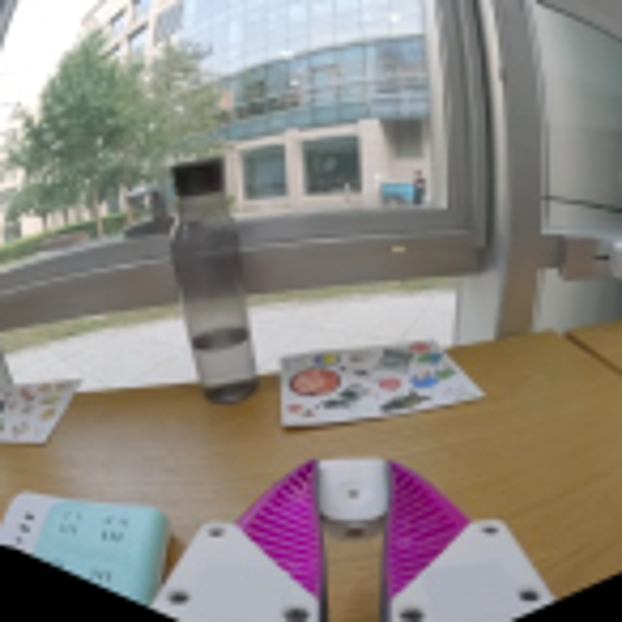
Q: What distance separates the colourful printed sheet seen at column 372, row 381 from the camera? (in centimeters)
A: The camera's distance to the colourful printed sheet seen at column 372, row 381 comes out to 40.4 centimetres.
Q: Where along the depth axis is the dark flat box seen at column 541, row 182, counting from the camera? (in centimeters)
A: I don't see the dark flat box anywhere in the frame.
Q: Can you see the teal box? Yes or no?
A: yes
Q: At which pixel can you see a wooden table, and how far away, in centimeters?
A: column 551, row 462, 24.5 centimetres
